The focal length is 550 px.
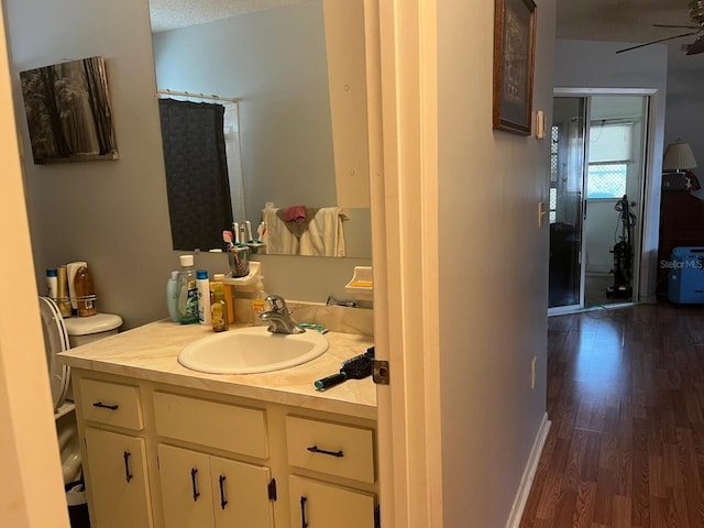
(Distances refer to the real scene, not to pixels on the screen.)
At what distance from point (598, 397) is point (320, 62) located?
2.49 metres

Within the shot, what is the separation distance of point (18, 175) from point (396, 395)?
2.86 feet

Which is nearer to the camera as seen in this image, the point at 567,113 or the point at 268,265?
the point at 268,265

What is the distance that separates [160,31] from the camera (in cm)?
203

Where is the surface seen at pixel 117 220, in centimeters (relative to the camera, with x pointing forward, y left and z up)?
(227, 97, 18)

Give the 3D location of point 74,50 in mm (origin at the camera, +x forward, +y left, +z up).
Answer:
(2188, 1104, 851)

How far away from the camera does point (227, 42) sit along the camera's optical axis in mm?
1969

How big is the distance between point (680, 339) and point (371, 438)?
3.79 metres

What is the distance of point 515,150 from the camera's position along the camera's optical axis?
178cm

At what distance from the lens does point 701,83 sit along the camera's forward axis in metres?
6.01

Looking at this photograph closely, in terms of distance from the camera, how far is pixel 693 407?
9.87 feet

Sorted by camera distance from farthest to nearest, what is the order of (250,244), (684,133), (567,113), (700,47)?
(684,133)
(567,113)
(700,47)
(250,244)

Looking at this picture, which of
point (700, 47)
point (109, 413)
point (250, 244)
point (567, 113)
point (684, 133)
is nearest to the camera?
point (109, 413)

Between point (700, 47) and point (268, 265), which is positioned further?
point (700, 47)

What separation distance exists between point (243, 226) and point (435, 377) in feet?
3.74

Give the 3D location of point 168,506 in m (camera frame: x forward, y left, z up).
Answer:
(1.69, 0.56, -0.75)

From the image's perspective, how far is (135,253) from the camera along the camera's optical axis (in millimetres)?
2256

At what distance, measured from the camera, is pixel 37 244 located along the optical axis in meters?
2.50

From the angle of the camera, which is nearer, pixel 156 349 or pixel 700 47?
pixel 156 349

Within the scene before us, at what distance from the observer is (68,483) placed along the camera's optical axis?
2115mm

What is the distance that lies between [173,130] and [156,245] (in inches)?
18.2

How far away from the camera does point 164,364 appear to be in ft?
5.39

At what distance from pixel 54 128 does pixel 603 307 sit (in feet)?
15.8
